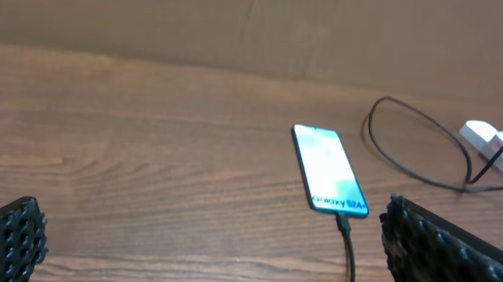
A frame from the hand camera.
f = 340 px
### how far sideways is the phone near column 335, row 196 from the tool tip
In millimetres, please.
right 167

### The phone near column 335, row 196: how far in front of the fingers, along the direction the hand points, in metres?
0.259

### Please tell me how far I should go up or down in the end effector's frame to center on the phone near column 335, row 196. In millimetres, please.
down 229

